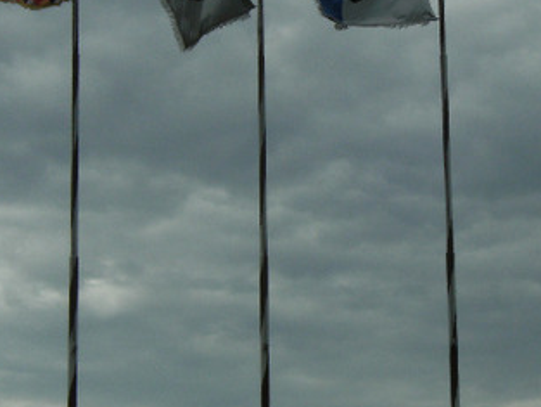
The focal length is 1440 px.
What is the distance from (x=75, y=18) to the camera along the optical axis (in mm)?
24963

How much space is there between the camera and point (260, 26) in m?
24.8

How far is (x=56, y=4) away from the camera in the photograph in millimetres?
24942

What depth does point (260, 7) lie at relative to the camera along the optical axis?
81.0ft
